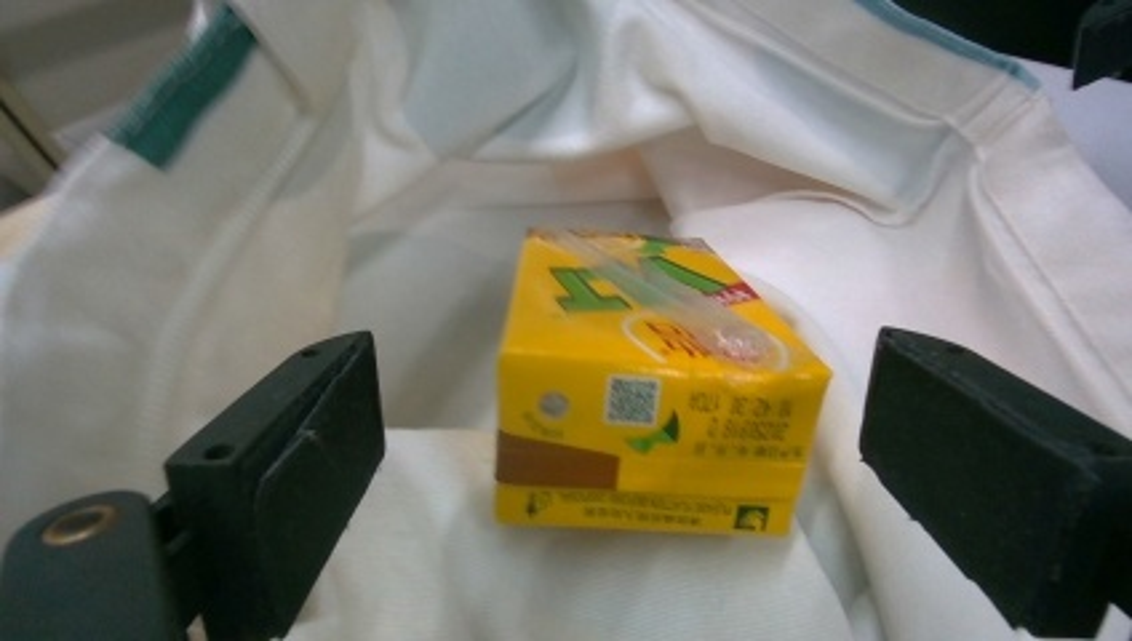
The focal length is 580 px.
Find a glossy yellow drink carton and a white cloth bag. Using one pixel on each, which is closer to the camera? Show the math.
Glossy yellow drink carton: at (658, 431), depth ≈ 11.3 cm
White cloth bag: at (308, 196), depth ≈ 14.4 cm
Depths: 11.3 < 14.4
Closer to the camera: glossy yellow drink carton
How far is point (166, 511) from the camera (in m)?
0.06
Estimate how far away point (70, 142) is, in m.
1.20
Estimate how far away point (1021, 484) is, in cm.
6.7
